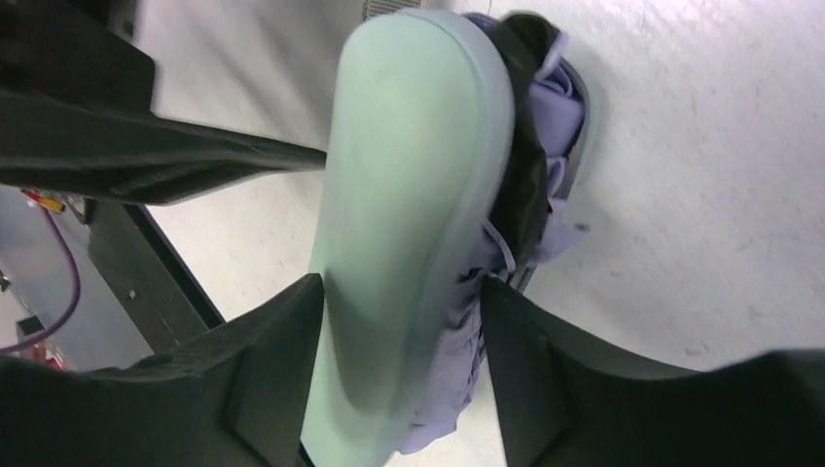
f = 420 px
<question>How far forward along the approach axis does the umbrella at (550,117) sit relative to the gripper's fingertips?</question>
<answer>22 mm.</answer>
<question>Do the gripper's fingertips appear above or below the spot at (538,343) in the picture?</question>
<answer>Above.</answer>
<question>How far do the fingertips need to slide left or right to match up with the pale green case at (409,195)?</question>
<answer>Right by 3 mm.</answer>
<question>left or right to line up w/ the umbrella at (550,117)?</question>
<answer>Right.</answer>
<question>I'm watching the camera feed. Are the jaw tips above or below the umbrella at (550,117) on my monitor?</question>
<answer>Below.</answer>
